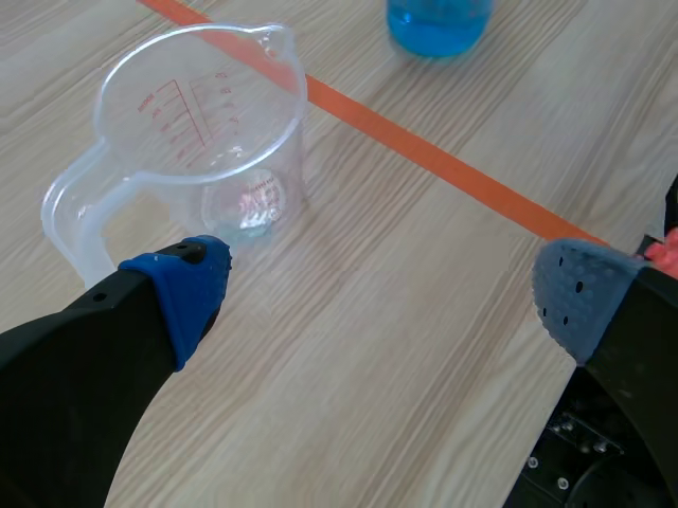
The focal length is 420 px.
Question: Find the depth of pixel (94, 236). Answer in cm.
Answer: ~17 cm

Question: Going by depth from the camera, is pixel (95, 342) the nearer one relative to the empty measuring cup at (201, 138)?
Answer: Yes

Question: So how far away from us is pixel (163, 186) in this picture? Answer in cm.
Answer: ~16 cm

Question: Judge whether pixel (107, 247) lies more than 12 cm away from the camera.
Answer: Yes

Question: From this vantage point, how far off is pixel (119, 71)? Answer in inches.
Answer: ~7 in

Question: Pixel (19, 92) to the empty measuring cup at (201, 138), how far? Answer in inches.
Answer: ~7 in

